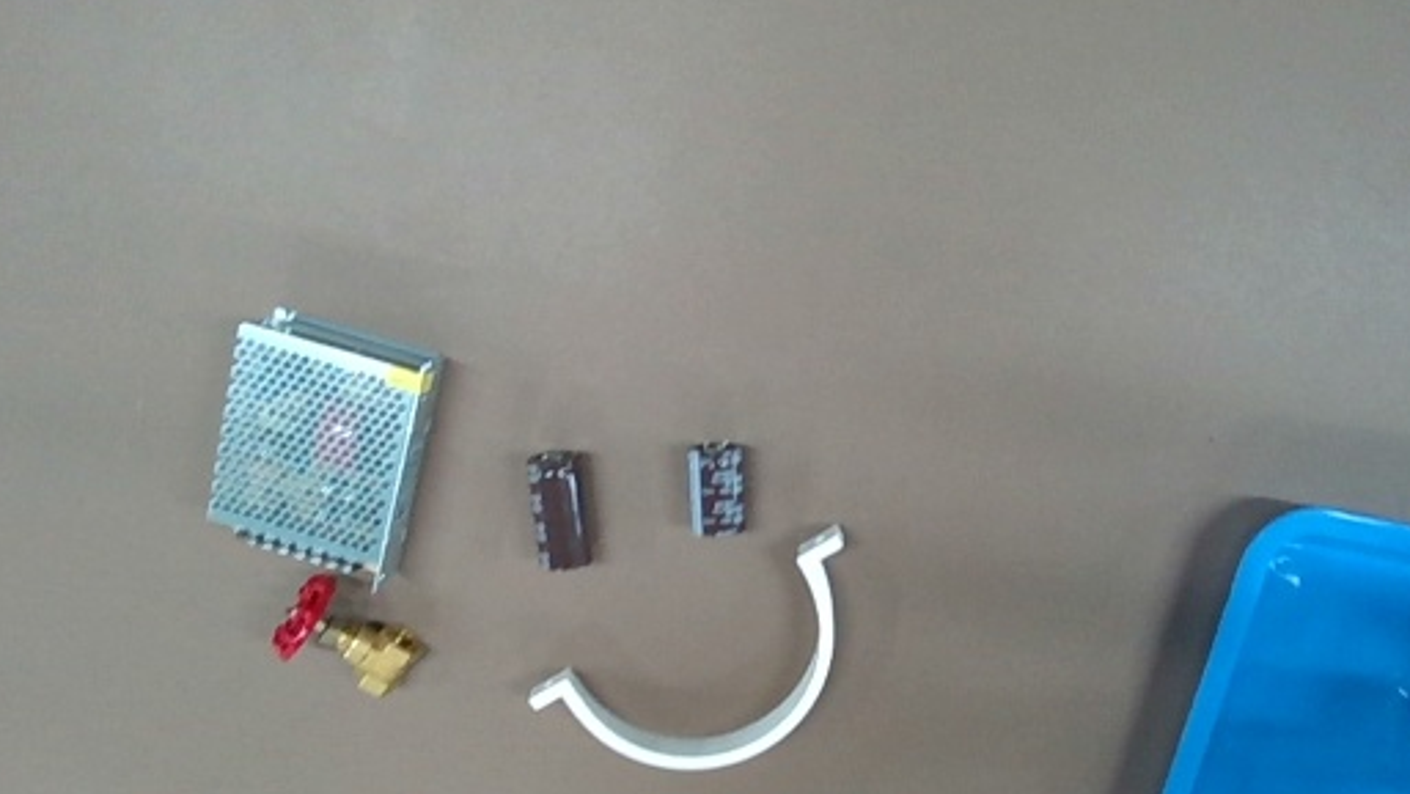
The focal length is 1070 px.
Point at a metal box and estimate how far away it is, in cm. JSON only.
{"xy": [328, 418], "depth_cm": 55.9}
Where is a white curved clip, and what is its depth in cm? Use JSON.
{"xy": [652, 748], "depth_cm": 61.1}
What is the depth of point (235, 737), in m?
0.644
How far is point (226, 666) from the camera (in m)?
0.634
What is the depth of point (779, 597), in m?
0.605
